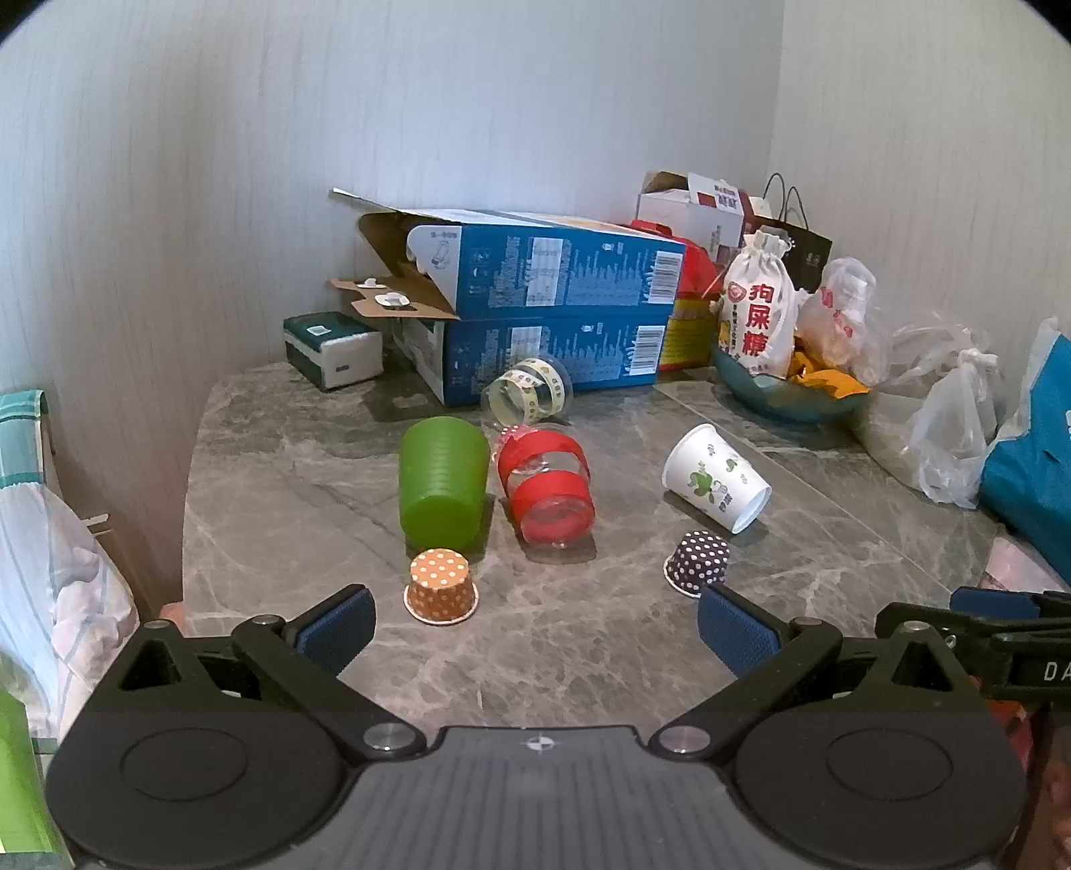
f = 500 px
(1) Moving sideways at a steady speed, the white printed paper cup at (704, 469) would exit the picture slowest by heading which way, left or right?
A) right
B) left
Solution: B)
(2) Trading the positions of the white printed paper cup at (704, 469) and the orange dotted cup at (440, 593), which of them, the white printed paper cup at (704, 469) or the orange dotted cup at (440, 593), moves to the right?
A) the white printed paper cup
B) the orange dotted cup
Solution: B)
